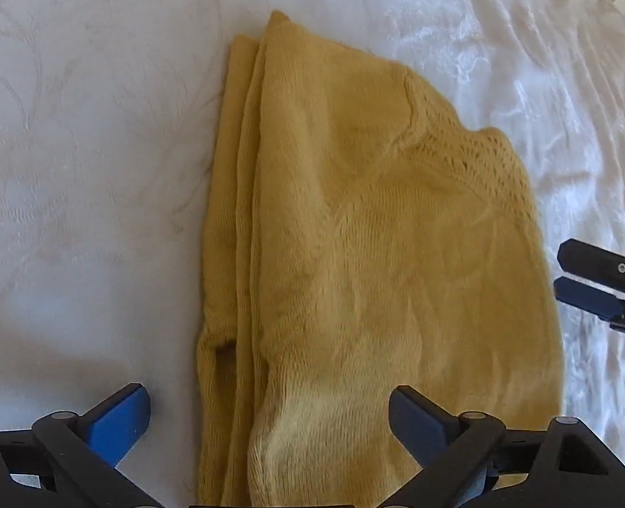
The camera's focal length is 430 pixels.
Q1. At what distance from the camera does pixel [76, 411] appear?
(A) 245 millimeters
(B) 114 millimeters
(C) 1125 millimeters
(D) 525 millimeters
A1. (B)

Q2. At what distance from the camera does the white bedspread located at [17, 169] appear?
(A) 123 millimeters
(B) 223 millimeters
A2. (A)

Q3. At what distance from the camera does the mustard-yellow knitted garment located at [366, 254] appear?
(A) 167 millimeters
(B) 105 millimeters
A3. (A)

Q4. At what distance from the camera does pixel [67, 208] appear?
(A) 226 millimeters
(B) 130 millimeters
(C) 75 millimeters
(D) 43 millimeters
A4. (B)

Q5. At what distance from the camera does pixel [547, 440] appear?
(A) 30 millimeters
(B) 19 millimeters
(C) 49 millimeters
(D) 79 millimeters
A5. (D)

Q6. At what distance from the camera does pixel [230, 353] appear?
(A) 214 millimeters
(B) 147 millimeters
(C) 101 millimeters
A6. (B)

